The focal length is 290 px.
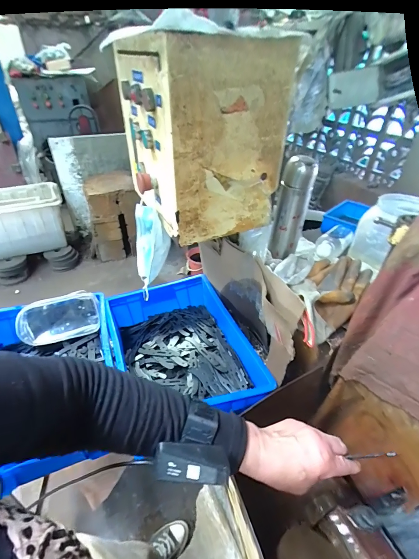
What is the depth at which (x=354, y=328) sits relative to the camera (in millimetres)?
500

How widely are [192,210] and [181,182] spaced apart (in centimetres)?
4.9

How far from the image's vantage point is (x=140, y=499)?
1065mm

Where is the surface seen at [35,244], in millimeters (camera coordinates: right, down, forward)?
(-1180, -238, 1968)

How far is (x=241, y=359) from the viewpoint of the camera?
702mm

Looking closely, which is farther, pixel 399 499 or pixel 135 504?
pixel 135 504

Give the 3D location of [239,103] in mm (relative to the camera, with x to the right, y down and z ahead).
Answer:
(43, -251, 414)

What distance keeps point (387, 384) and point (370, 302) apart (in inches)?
5.23

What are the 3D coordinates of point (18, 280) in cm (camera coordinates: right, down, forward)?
(-134.4, 0.6, 204.4)

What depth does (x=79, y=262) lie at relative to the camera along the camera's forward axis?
2.196m

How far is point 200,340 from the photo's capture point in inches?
30.54

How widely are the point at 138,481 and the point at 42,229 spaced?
1.606 m

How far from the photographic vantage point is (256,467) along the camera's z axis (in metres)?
0.326

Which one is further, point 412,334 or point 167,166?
point 167,166

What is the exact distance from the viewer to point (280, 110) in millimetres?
455

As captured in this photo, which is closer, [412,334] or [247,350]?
[412,334]

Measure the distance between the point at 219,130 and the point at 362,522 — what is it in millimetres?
545

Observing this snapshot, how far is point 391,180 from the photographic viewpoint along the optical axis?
7.785ft

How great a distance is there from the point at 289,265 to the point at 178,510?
3.272 feet

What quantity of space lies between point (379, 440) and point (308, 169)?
0.481 meters

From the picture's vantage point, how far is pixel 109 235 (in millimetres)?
2119

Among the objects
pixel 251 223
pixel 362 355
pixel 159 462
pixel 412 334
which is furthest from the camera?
pixel 251 223

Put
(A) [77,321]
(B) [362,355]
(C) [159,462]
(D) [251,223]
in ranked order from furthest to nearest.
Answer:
(A) [77,321]
(D) [251,223]
(B) [362,355]
(C) [159,462]
